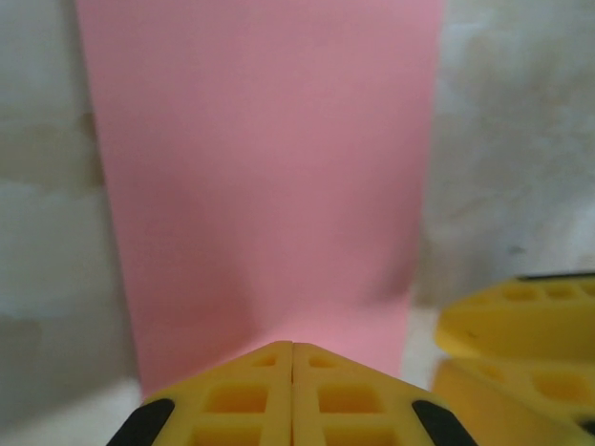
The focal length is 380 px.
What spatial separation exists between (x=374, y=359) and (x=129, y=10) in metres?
0.133

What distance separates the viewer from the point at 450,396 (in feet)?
0.296

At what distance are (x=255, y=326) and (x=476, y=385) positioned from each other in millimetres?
59

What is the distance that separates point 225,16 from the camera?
8.5 cm

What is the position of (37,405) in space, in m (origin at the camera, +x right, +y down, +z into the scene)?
(-0.059, 0.042, 0.084)

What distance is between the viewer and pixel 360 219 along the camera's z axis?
0.121 metres

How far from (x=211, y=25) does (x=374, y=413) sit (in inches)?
3.41

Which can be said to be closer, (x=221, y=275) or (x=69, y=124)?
(x=69, y=124)

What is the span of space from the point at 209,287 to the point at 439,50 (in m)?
0.103

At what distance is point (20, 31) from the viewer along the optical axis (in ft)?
0.219

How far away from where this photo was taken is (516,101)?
150 millimetres

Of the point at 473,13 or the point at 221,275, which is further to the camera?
the point at 473,13

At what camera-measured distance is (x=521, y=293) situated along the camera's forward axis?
4.73 inches

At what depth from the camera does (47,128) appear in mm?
72

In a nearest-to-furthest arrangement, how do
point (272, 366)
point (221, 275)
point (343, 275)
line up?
point (272, 366) → point (221, 275) → point (343, 275)

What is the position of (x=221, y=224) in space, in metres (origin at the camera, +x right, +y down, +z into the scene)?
(-0.020, 0.000, 0.097)

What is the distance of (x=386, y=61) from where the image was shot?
4.39 inches

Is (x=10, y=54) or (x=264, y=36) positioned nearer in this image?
(x=10, y=54)

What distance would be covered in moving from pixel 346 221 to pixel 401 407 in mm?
64

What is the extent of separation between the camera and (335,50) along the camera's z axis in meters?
0.101

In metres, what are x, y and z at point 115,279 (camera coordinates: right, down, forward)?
(-0.042, 0.013, 0.086)

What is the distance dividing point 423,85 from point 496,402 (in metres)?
0.093

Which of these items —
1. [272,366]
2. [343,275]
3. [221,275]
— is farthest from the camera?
[343,275]
